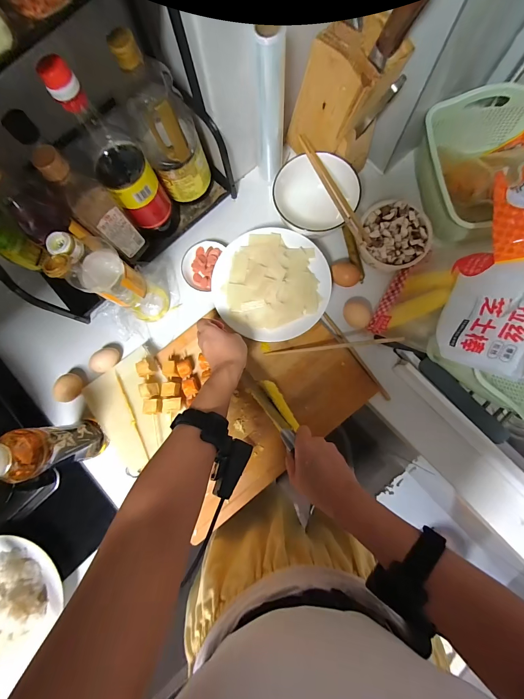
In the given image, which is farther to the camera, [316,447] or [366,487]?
[366,487]

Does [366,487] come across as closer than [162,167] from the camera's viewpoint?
No

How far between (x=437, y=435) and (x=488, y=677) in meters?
0.34

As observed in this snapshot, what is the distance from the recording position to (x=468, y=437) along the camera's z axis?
511 mm

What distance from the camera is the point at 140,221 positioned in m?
0.53

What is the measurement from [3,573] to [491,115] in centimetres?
118.6

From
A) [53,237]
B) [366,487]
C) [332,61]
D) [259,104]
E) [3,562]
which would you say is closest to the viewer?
[53,237]

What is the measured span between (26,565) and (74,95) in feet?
2.23

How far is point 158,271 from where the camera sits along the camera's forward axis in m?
0.59

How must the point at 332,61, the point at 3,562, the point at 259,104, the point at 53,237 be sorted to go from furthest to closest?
the point at 3,562 > the point at 259,104 > the point at 332,61 > the point at 53,237

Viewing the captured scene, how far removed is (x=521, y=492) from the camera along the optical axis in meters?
0.50

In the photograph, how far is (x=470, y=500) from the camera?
0.52 metres

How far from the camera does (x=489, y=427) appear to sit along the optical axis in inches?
20.74

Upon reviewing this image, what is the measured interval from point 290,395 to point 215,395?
192 millimetres

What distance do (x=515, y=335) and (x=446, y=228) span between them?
23.3 centimetres

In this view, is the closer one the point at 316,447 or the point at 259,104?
the point at 316,447

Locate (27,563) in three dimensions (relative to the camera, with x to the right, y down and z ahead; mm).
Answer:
(-384, 350, 494)

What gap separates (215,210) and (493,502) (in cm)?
74.1

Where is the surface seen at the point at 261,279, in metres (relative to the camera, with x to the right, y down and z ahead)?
(-0.001, -0.122, 0.528)

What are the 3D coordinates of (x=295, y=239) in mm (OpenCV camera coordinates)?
(61, -199, 545)

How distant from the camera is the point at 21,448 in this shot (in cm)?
41.3

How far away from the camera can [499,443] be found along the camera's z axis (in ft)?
1.73

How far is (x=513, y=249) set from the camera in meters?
0.40
